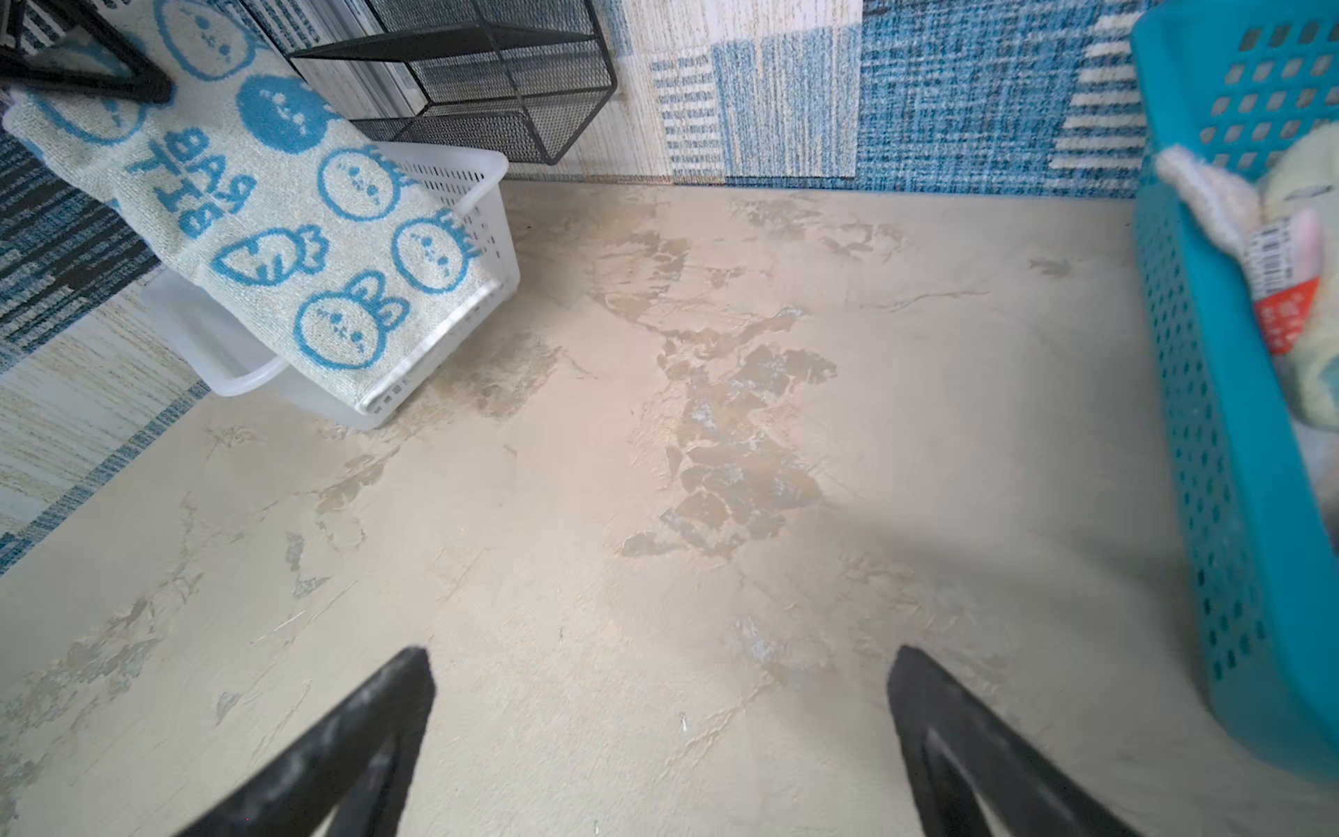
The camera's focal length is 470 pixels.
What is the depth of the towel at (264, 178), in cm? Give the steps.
Actual size ≈ 13.6 cm
Opposite edges: (181, 273), (329, 106)
Apparent size = √((329 − 181)² + (273 − 106)²) = 223 px
Depth = focal length × actual size ÷ apparent size = 470 × 13.6 ÷ 223 = 28.7 cm
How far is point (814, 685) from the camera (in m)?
0.210
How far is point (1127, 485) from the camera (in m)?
0.219
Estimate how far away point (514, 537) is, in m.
0.301
